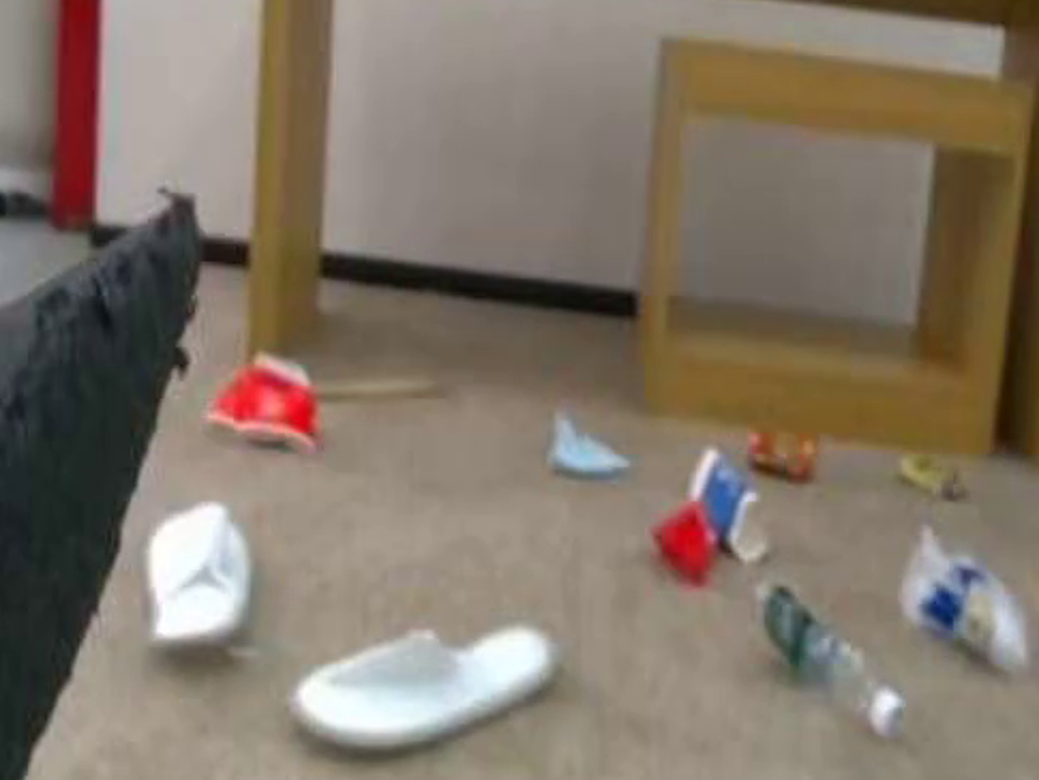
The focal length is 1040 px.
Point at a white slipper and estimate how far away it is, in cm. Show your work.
Position in the image: (410, 691)
Endpoints: (309, 730), (549, 638)
Span in pixels = √((549 − 309)² + (730 − 638)²) = 257 px
Real span ≈ 23.6 cm
Distance = focal length × real span ÷ span in pixels = 1040 × 23.6 ÷ 257 = 95.5 cm
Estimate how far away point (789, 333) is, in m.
1.87
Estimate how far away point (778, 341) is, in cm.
180.0
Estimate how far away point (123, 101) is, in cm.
221.0
